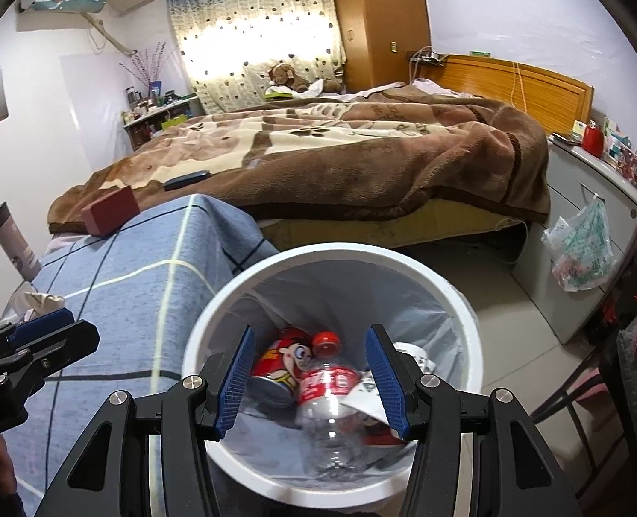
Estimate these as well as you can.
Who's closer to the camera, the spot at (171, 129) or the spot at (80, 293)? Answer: The spot at (80, 293)
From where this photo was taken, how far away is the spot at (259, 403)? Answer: 0.250 metres
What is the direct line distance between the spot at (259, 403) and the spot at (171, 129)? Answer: 1.748 metres
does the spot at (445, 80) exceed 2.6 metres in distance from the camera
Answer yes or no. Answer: No
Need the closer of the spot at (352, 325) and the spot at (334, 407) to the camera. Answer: The spot at (334, 407)
